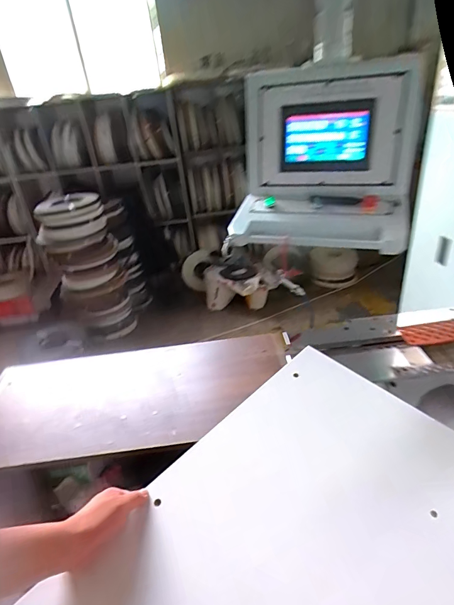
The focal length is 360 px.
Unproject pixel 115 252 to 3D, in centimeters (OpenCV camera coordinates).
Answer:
(-84.2, -37.7, 273.6)

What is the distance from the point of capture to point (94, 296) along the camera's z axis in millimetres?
2805

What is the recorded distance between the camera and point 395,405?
707 mm

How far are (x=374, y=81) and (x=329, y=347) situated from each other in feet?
2.51

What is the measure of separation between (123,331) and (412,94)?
2.32 m

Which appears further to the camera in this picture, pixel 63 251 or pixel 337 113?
pixel 63 251

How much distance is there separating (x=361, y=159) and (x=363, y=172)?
0.04 m

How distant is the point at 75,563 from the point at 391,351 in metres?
0.82

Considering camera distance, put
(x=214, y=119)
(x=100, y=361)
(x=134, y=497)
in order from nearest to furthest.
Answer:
1. (x=134, y=497)
2. (x=100, y=361)
3. (x=214, y=119)

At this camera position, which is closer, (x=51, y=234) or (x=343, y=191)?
(x=343, y=191)

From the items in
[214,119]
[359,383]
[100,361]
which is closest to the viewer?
[359,383]

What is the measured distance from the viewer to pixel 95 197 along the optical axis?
8.078 ft

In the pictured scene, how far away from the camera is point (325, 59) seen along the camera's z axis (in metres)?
1.04

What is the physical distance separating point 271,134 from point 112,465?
3.824ft

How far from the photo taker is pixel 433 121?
4.304ft

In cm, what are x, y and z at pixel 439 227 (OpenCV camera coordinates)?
(81.5, -28.8, 138.8)

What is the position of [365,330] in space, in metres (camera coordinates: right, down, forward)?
(0.390, 0.079, 1.025)

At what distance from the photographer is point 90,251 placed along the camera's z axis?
237.2 cm

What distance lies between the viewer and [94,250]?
242.0 cm

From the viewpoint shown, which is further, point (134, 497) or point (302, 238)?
point (302, 238)

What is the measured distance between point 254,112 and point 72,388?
99.1 cm

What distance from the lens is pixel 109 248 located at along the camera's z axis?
2638mm

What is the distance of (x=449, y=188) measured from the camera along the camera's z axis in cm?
133.4
